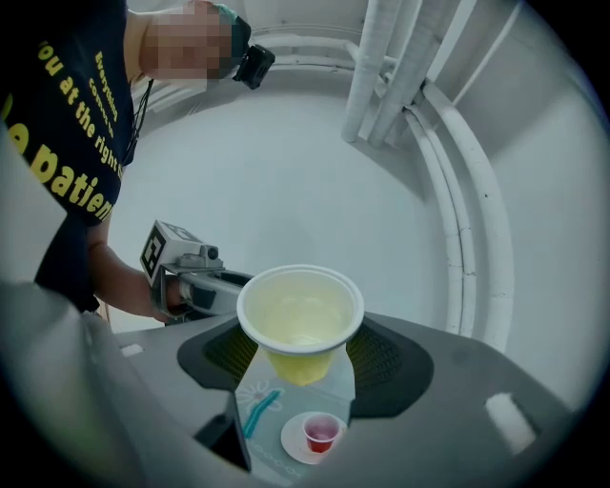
**From the camera, how far is the yellow plastic cup at (x=299, y=314)? I need it in meters. Return JSON.**
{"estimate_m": 0.105}

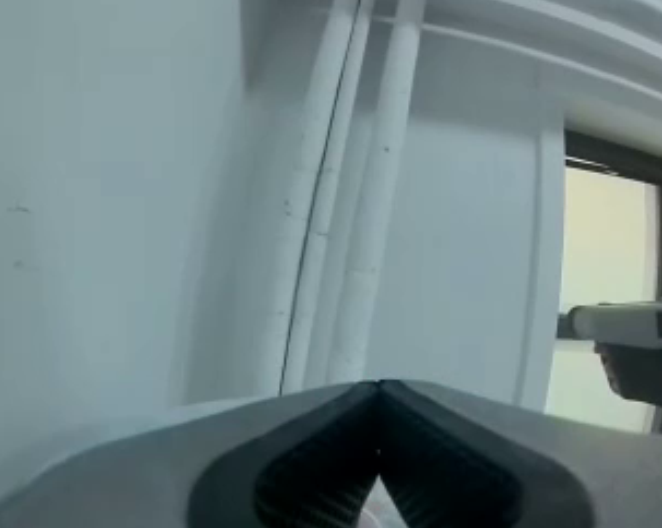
**From the camera, how far is point (x=462, y=280)? I need it in meters. Return JSON.**
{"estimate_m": 0.986}

